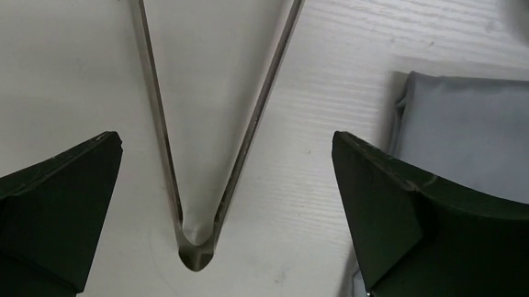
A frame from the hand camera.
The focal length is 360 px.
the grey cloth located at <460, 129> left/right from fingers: right 13.3 centimeters
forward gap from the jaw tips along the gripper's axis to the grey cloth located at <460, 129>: 3.3 centimeters
